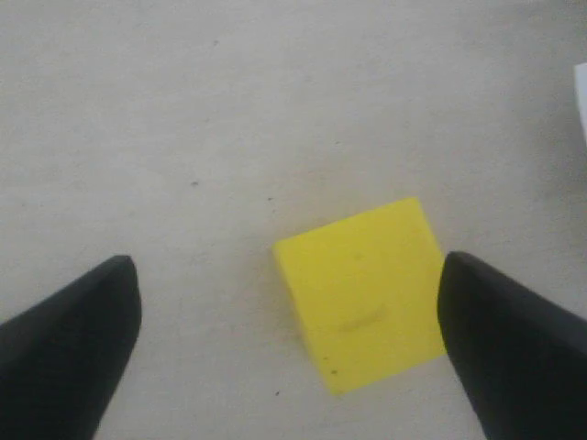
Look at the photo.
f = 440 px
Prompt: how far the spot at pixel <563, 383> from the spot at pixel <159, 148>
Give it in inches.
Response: Approximately 8.0 inches.

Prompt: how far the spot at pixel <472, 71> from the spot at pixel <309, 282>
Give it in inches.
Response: Approximately 6.6 inches.

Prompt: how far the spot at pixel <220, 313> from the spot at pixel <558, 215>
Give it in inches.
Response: Approximately 7.4 inches.

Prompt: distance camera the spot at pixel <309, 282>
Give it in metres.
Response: Approximately 0.165 metres.

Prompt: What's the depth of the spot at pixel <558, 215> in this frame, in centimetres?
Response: Approximately 24.2 centimetres.

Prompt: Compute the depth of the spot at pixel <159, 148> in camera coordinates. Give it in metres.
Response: Approximately 0.231 metres.

